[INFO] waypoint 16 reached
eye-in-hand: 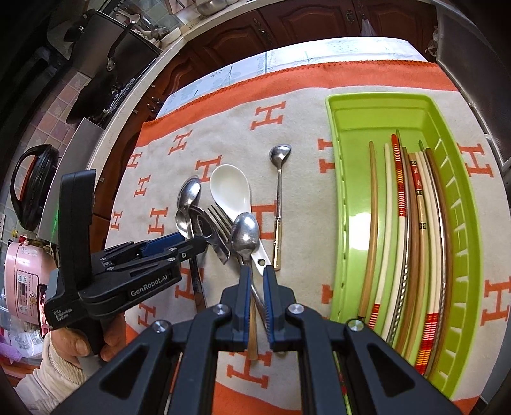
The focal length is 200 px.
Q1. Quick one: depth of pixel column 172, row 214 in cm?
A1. 25.6

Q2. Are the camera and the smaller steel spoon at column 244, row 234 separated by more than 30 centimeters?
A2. no

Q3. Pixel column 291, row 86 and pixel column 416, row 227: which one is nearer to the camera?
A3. pixel column 416, row 227

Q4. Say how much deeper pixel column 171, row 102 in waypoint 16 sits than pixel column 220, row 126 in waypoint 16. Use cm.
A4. 15.5

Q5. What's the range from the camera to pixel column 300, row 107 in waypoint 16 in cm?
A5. 21.3

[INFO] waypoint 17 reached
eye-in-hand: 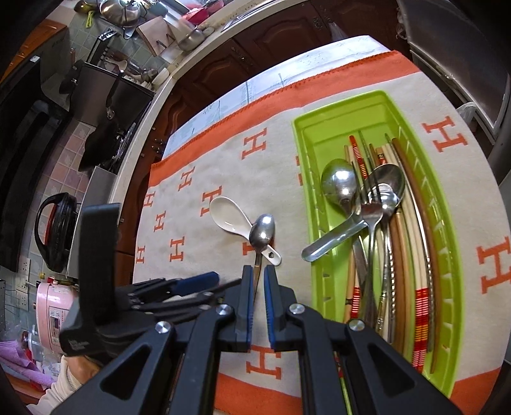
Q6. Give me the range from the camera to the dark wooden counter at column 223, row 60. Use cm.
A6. 62.7

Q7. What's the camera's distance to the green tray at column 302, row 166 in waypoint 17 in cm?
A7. 17.0

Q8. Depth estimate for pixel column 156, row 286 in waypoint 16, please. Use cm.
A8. 11.9

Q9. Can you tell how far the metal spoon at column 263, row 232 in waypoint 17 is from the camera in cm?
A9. 21.5

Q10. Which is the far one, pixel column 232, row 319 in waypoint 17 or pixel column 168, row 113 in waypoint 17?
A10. pixel column 168, row 113 in waypoint 17

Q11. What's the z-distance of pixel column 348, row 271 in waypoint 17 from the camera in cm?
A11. 15.6

